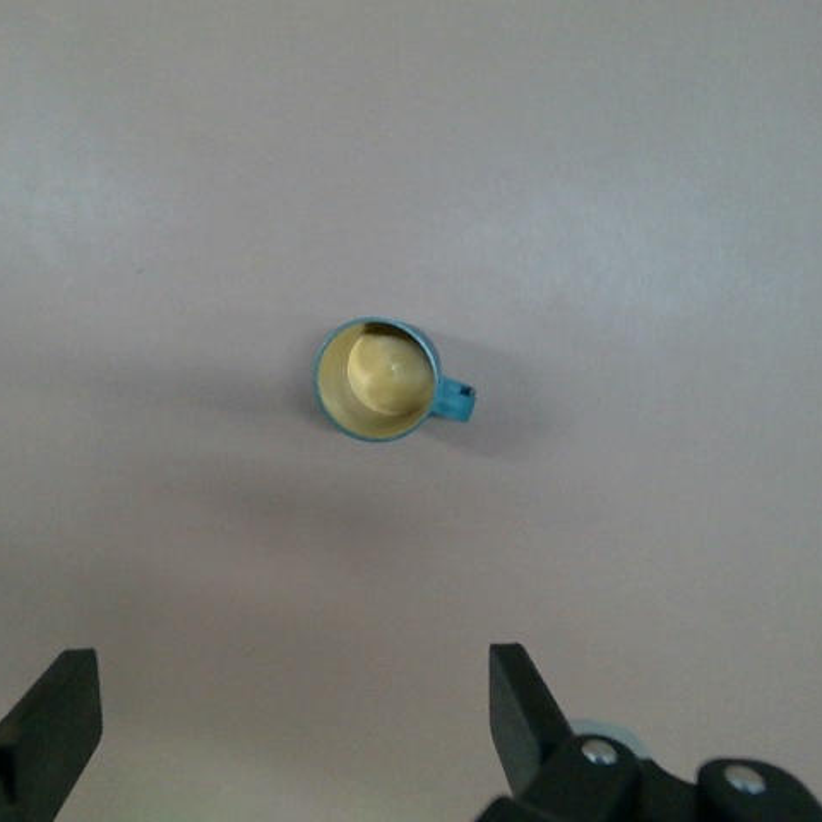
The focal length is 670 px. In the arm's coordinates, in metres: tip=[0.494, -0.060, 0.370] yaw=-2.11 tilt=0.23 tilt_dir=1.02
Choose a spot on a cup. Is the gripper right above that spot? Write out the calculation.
Cup: at (381, 384)
Going straight down, the gripper lands at: (431, 436)
Gap right in the image ≈ -0.039 m
Gap up in the image ≈ 0.041 m
Image right, in the arm's axes = (cos(yaw), sin(yaw)) = (cos(-2.11), sin(-2.11)) = (-0.513, -0.858)
Image up, in the arm's axes = (-sin(yaw), cos(yaw)) = (0.858, -0.513)
Move = gap right · image right + gap up · image up = -0.039 · (-0.513, -0.858) + 0.041 · (0.858, -0.513) = (0.055, 0.012) m
New position = tip + move = (0.494, -0.060) + (0.055, 0.012) = (0.549, -0.048) m
Distance to move = √(0.055² + 0.012²) = 0.056 m
Lined up (within 0.02 m)? 0.056 ≥ 0.02, so no
